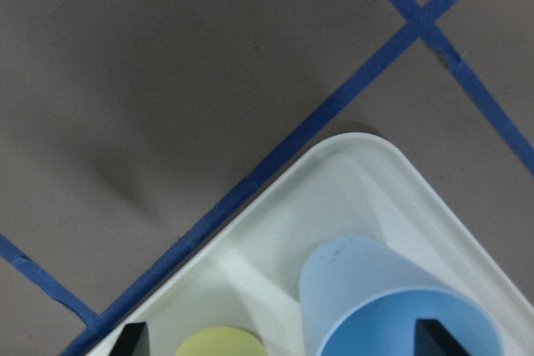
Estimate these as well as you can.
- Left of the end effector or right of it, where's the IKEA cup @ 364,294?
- right
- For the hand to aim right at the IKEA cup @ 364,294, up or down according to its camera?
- up
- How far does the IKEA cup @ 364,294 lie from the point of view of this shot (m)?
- about 0.164 meters
